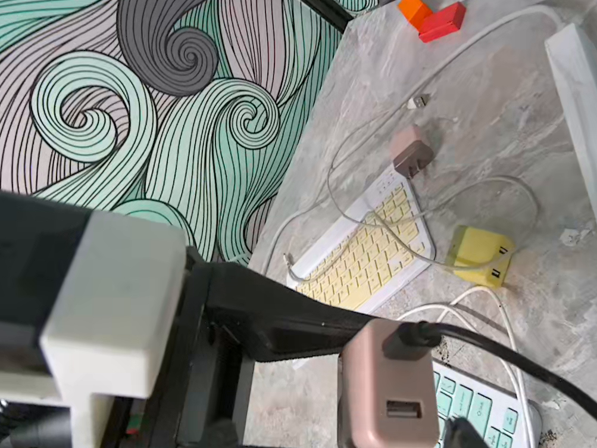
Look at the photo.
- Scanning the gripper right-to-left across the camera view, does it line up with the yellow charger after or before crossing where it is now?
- Before.
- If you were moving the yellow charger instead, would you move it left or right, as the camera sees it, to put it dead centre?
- Left.
